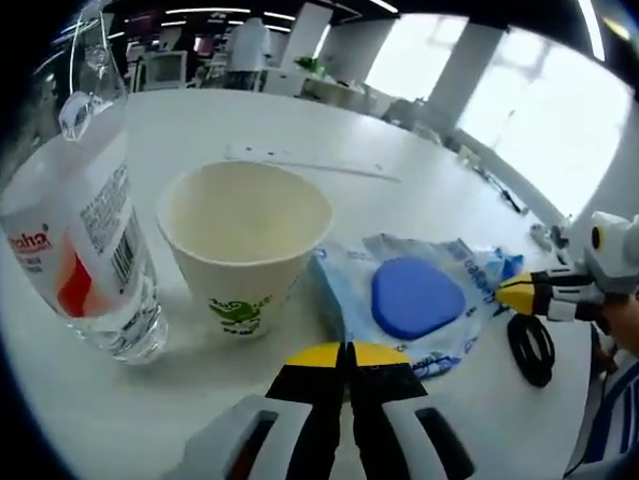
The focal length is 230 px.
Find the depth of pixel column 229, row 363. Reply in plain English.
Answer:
Seen from the camera, pixel column 229, row 363 lies at a depth of 10.9 centimeters.
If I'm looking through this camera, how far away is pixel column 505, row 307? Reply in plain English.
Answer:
Pixel column 505, row 307 has a depth from the camera of 20.5 centimeters.
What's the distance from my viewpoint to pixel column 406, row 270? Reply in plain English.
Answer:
From the viewpoint of this photo, pixel column 406, row 270 is 18.3 centimeters away.
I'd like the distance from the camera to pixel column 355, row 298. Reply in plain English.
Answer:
The depth of pixel column 355, row 298 is 15.2 centimeters.
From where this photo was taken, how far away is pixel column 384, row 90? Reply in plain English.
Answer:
The distance from the camera to pixel column 384, row 90 is 314.1 centimeters.
